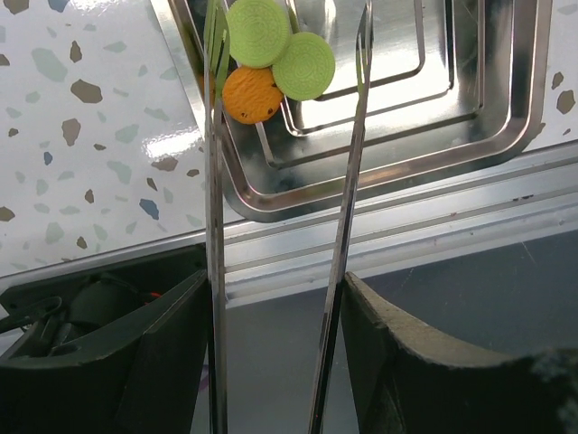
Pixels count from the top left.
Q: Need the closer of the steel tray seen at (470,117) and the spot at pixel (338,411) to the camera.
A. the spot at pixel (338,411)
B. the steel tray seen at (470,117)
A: B.
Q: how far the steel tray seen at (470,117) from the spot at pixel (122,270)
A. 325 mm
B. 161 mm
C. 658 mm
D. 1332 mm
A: A.
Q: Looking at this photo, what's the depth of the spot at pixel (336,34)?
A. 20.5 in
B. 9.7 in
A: B.
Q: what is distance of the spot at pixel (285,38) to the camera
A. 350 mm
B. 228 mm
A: B.
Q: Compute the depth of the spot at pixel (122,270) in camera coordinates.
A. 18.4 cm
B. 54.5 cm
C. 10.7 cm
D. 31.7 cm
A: D.
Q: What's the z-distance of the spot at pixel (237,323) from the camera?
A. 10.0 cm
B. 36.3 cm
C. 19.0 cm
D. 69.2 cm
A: B.
